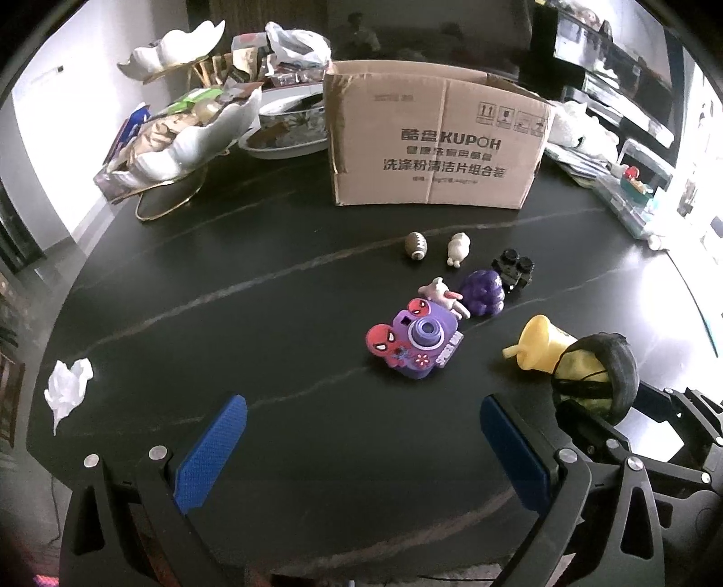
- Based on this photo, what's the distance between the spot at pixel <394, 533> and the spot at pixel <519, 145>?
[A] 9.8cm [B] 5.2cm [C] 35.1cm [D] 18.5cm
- C
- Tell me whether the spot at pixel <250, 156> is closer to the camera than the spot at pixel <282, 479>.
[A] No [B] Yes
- A
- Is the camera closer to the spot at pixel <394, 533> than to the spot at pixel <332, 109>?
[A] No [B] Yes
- B
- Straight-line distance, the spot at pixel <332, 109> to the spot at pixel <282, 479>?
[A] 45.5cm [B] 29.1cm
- B
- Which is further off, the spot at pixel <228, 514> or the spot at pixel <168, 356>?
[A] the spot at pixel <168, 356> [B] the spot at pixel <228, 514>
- A
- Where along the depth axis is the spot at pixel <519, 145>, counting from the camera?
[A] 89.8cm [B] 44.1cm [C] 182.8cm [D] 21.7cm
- D
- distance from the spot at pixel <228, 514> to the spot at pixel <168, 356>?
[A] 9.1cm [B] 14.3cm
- B
